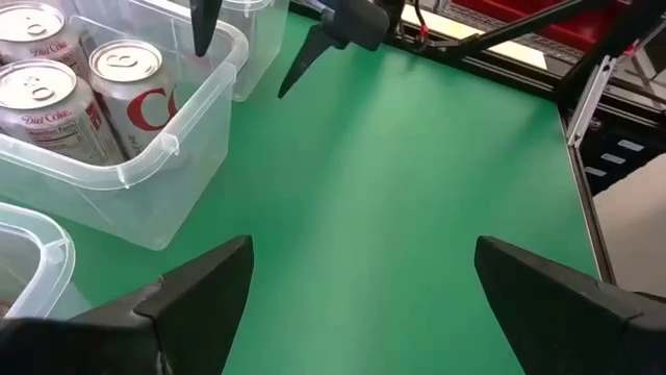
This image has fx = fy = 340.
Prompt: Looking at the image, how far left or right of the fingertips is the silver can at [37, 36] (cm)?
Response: left by 25 centimeters

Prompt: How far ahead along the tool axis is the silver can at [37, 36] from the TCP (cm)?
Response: 19 centimeters

